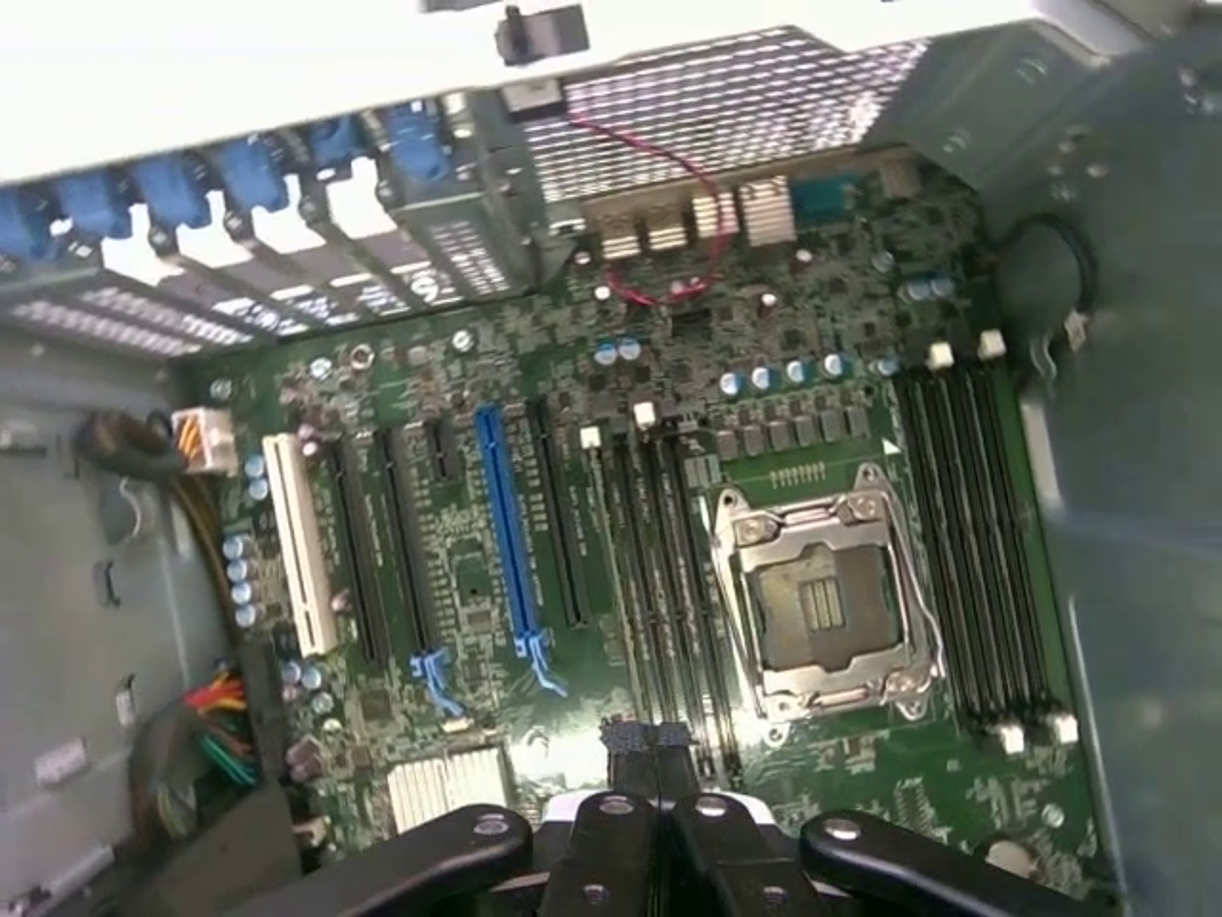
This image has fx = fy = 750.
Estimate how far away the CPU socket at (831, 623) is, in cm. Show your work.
True size ≈ 8.3 cm
Edge pixels: (803, 502), (852, 708)
Size in the image = √((852 − 803)² + (708 − 502)²) = 212 px
Distance = focal length × true size / size in the image = 750 × 8.3 / 212 = 29.4 cm
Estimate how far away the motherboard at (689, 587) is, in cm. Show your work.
True size ≈ 30.8 cm
Edge pixels: (276, 668), (1037, 520)
Size in the image = √((1037 − 276)² + (668 − 520)²) = 775 px
Distance = focal length × true size / size in the image = 750 × 30.8 / 775 = 29.8 cm
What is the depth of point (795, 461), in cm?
29.8
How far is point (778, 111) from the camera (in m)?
0.225
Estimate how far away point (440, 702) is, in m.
0.282
